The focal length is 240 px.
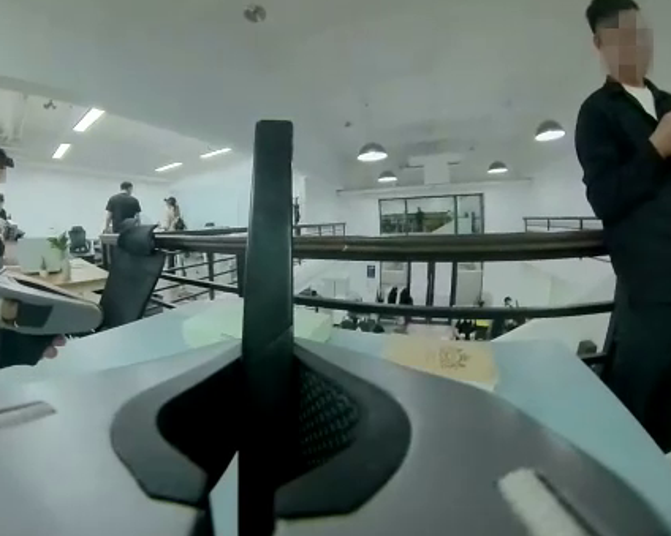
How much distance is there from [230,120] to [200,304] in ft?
8.719

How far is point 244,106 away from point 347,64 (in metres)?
1.538

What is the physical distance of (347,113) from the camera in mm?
3657

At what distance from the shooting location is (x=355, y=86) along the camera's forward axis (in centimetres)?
300.6

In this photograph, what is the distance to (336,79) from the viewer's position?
2820 mm

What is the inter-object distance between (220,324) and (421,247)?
23.23 inches

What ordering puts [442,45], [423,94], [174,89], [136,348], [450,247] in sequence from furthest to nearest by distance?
1. [423,94]
2. [442,45]
3. [174,89]
4. [450,247]
5. [136,348]

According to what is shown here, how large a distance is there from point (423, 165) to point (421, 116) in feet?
4.951

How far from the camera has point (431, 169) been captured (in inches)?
208.25

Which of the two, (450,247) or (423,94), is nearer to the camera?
(450,247)

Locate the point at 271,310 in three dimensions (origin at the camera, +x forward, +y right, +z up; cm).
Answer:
(8.6, -2.3, -1.6)

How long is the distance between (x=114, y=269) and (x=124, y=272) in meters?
0.115

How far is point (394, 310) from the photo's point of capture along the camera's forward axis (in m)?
0.788

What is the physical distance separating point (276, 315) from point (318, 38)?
3.325m

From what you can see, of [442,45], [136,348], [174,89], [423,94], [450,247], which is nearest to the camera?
[136,348]

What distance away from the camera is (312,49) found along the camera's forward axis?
7.217ft

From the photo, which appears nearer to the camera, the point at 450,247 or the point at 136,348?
the point at 136,348

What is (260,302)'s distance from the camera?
3.39 inches

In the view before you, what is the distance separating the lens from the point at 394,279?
7.055m

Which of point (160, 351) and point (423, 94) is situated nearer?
point (160, 351)

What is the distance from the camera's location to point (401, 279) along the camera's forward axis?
706.0 cm

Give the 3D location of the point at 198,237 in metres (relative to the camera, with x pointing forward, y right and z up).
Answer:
(0.972, -0.626, 0.124)

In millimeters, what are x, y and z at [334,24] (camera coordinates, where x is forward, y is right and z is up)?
(1878, 175, 2683)
